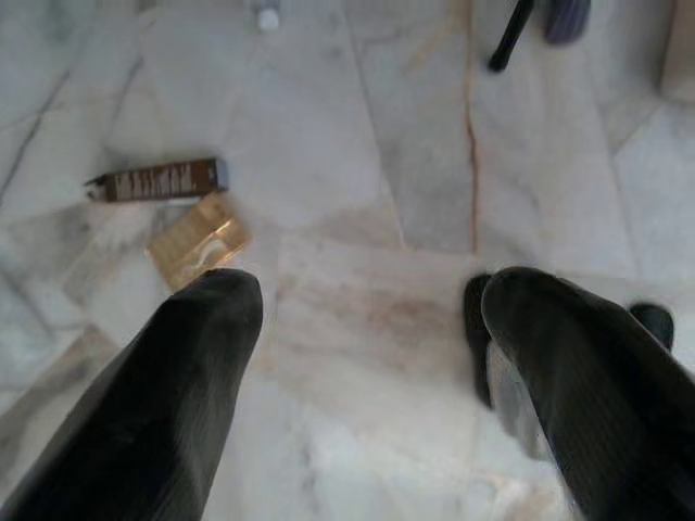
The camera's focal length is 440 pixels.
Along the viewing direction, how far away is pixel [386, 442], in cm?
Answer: Approx. 66.4 cm
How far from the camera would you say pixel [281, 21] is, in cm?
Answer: Approx. 66.7 cm
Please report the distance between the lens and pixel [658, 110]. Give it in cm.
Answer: Approx. 63.3 cm
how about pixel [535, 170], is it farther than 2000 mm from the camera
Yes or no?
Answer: No
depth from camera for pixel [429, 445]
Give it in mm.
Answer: Approx. 658 mm
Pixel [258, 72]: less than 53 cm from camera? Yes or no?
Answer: No
